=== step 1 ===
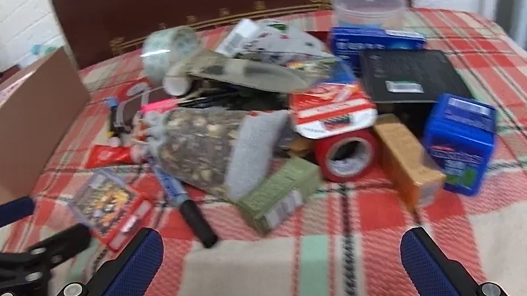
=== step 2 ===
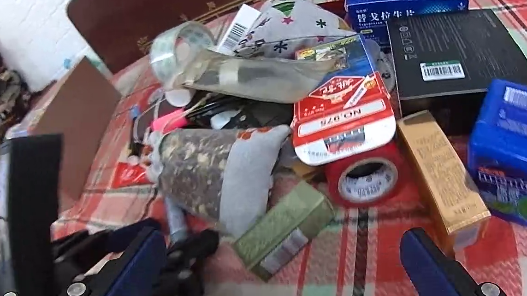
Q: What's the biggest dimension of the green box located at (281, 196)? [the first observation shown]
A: About 6.3 centimetres.
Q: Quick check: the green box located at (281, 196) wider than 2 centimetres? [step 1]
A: Yes.
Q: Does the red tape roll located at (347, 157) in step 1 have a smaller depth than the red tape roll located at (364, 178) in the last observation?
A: No.
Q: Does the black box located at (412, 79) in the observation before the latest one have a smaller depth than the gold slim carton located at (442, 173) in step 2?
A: No.
